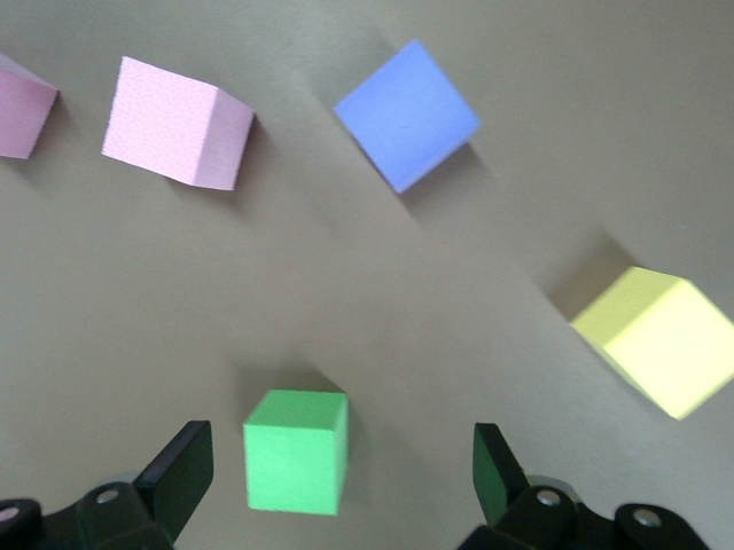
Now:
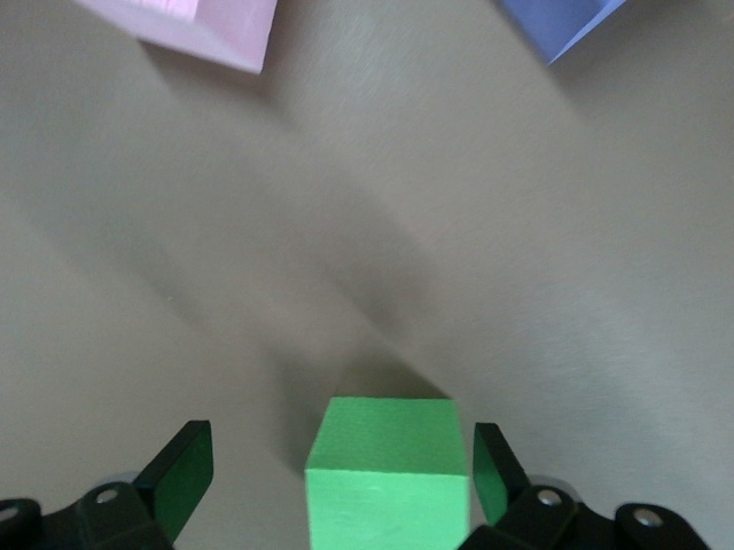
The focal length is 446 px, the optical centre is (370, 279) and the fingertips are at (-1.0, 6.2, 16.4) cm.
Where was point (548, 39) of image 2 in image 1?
[397, 181]
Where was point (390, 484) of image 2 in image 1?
[292, 435]
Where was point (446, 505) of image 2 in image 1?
[322, 448]
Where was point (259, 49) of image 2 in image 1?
[232, 179]
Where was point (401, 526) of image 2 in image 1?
[298, 460]
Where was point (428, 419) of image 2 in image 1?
[326, 403]
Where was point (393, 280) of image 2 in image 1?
[309, 317]
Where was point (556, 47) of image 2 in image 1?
[402, 185]
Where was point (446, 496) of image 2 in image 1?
[322, 443]
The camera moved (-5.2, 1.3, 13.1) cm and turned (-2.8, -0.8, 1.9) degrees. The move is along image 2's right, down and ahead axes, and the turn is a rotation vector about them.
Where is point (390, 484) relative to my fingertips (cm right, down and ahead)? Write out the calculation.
Same point in image 1: (292, 435)
Lens distortion: small
With the camera's turn undone = (292, 435) rotated by (2.8, 0.8, -1.9) degrees = (304, 413)
Shift in x = 304 - 390 = -86 px
Pixels from centre = 304 - 370 = -66 px
Depth = (focal length * move right - pixels from centre * move ahead) / shift = (446 * (-5.2) - (-66) * 13.1) / (-86) = (-2319.2 - (-864.6)) / (-86) = -1454.6 / (-86) = 16.9 cm
Right of the camera = (x - centre x) * depth / focal length = (390 - 370) * 16.9 / 446 = 0.8 cm
Down from the camera = (y - centre y) * depth / focal length = (484 - 279) * 16.9 / 446 = 7.8 cm
From the fingertips = (right, down, depth) - fingertips = (0.8, 7.8, 16.9) - (-1.0, 6.2, 16.4) = (1.8, 1.6, 0.5) cm
Would closing now pinch that exact spot? maybe
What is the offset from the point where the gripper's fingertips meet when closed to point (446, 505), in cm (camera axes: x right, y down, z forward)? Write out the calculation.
Same point in image 1: (322, 448)
Lens distortion: small
With the camera's turn undone = (322, 448) rotated by (2.8, 0.8, -1.9) degrees = (334, 425)
Shift in x = 334 - 446 = -112 px
Pixels from centre = 334 - 370 = -36 px
Depth = (focal length * move right - pixels from centre * move ahead) / shift = (446 * (-5.2) - (-36) * 13.1) / (-112) = (-2319.2 - (-471.6)) / (-112) = -1847.6 / (-112) = 16.5 cm
Right of the camera = (x - centre x) * depth / focal length = (446 - 370) * 16.5 / 446 = 2.8 cm
Down from the camera = (y - centre y) * depth / focal length = (505 - 279) * 16.5 / 446 = 8.4 cm
From the fingertips = (right, down, depth) - fingertips = (2.8, 8.4, 16.5) - (-1.0, 6.2, 16.4) = (3.8, 2.2, 0.1) cm
Would closing now pinch that exact spot? no
